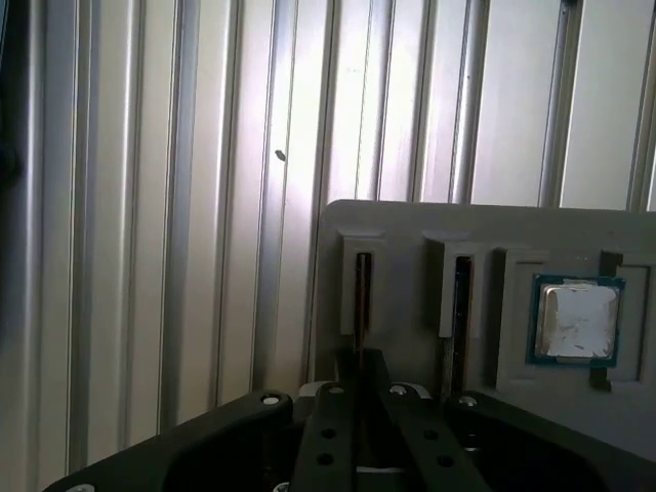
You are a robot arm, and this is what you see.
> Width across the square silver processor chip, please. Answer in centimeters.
3.2 cm.
